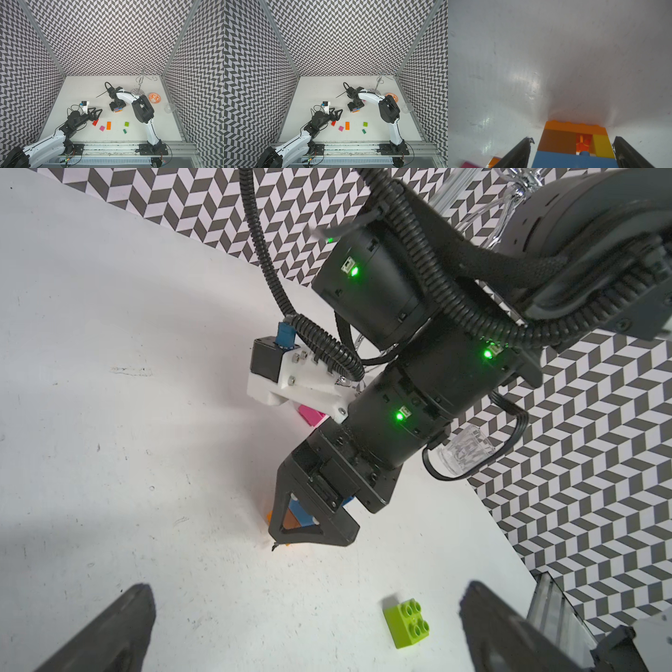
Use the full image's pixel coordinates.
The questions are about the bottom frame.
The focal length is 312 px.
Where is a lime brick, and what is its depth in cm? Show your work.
Pixel: (406, 621)
Edges: (389, 631), (422, 617)
Size in the image = √((422 − 389)² + (631 − 617)²) = 36 px
Physical size ≈ 3.6 cm
Depth = focal length × physical size / size in the image = 312 × 3.6 / 36 = 31.2 cm
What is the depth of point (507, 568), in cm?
52.8
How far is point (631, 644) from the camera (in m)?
0.30
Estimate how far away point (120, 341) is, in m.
0.30
